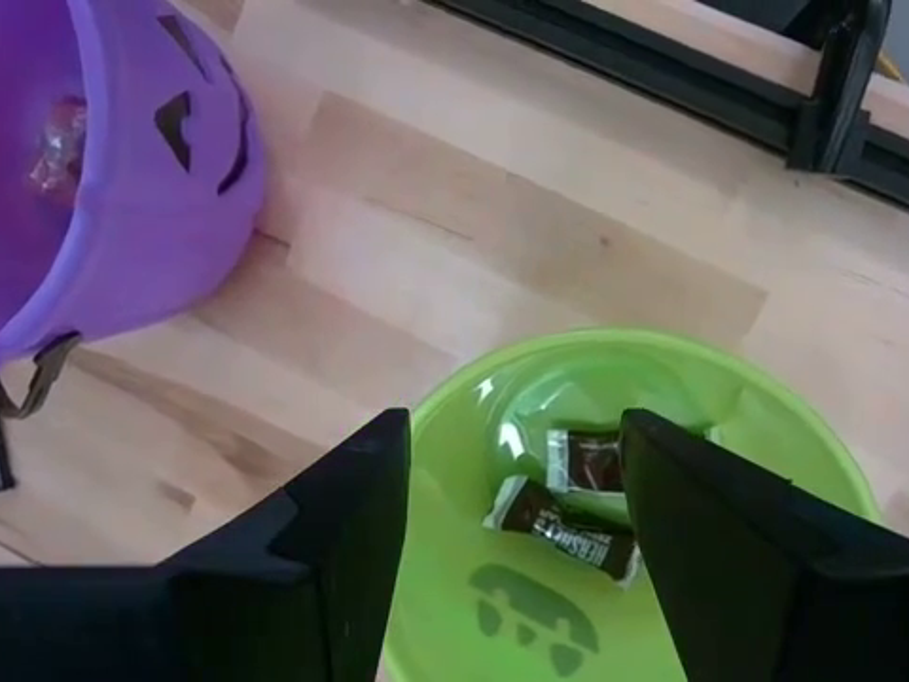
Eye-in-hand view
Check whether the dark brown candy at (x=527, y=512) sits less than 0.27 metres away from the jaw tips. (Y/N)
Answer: Y.
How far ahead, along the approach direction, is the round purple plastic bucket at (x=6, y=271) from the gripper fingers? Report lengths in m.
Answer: Approx. 0.181 metres.
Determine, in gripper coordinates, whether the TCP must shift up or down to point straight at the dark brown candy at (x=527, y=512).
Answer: Down.
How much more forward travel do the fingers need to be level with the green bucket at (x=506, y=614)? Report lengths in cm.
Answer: Approx. 9.8 centimetres.
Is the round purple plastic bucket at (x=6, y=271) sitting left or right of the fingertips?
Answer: Left.
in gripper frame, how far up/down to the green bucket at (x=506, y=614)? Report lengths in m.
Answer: Down 0.137 metres.
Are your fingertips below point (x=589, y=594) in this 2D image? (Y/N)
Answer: N.
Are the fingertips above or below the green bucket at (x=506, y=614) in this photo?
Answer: Above.
